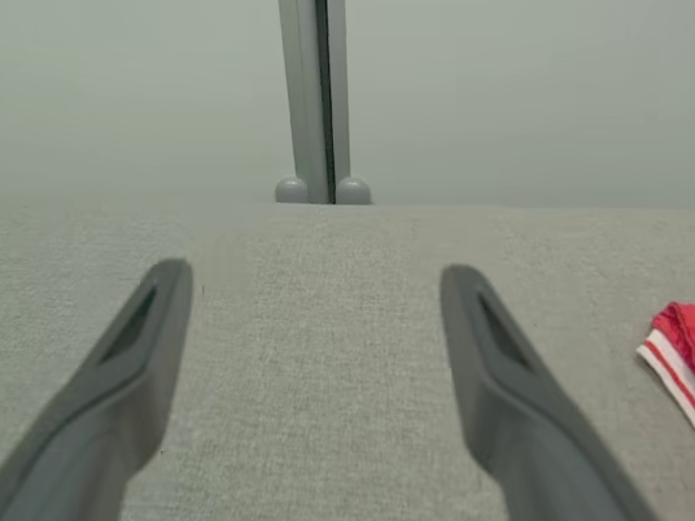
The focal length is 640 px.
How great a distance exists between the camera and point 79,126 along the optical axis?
73.2 centimetres

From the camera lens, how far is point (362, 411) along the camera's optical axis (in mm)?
260

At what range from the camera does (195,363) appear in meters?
0.287

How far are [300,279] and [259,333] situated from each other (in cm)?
5.1

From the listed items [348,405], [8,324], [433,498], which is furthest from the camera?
[8,324]

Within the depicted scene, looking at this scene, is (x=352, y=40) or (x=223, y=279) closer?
(x=223, y=279)

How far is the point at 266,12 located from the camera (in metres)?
0.633

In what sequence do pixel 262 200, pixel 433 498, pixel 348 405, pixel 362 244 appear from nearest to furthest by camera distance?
pixel 433 498, pixel 348 405, pixel 362 244, pixel 262 200

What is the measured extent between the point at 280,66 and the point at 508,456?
2.078 feet

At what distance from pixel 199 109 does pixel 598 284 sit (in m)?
0.504

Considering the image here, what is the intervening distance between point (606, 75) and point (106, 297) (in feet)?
1.703

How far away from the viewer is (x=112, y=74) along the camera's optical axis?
0.691 m

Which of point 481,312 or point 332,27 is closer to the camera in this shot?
point 481,312

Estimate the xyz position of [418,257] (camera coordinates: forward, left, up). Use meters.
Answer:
(0.369, -0.040, 0.002)

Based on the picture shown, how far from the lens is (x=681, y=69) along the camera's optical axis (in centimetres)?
61.0

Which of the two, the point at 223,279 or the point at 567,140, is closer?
the point at 223,279

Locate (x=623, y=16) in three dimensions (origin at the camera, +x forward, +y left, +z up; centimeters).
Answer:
(59.1, -25.6, 22.8)

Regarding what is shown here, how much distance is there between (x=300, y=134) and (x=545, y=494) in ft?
2.167

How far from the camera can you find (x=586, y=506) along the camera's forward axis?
6.7cm

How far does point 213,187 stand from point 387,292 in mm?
467

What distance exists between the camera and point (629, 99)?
0.634m

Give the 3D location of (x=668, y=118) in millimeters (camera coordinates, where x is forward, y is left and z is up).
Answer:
(639, -320, 143)

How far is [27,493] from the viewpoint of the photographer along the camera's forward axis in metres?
0.064
